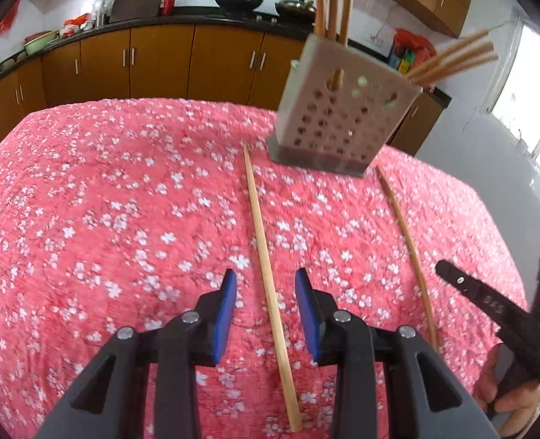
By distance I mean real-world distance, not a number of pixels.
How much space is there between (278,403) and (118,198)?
19.5cm

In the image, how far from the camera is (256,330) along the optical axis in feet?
0.41

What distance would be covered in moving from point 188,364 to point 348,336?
53 millimetres

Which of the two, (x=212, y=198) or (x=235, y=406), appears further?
(x=212, y=198)

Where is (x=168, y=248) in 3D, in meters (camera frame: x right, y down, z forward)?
(-0.072, 0.020, 0.145)

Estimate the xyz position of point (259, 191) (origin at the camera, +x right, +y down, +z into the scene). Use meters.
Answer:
(-0.010, -0.026, 0.204)

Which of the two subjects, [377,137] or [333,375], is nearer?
[333,375]

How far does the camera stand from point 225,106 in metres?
0.30

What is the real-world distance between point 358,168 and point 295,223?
0.435 feet

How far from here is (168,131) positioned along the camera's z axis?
0.23 m

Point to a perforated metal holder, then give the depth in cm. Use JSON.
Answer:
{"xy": [342, 119], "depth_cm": 20.1}

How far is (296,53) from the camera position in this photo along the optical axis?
3.267 feet

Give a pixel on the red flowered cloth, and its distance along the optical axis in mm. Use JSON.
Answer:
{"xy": [105, 202], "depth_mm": 150}

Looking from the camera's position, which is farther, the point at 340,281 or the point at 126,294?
the point at 340,281

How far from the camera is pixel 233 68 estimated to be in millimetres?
1034

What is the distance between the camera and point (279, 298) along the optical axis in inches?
5.66

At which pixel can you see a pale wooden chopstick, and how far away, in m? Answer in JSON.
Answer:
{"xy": [267, 285], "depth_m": 0.142}

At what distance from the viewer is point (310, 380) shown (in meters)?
0.11

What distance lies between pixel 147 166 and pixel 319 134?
178 mm

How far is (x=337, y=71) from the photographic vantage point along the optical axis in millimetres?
156
